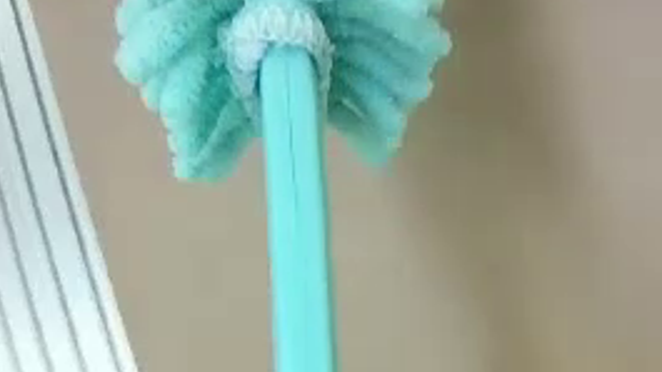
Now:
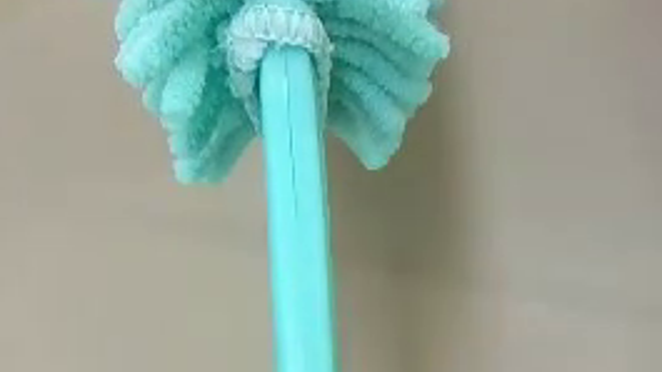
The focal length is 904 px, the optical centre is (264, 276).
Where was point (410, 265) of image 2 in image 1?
[535, 11]
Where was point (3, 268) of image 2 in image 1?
[155, 169]
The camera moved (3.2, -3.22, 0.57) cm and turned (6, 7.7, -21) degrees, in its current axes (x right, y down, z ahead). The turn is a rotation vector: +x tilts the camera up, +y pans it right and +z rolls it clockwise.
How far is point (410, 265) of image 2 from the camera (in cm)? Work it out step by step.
Same point in image 1: (535, 11)
Lens distortion: too large to triangulate
Depth ≈ 39.8 cm
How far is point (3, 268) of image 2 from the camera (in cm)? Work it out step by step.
Same point in image 1: (155, 169)
Lens distortion: too large to triangulate
Depth ≈ 45.2 cm
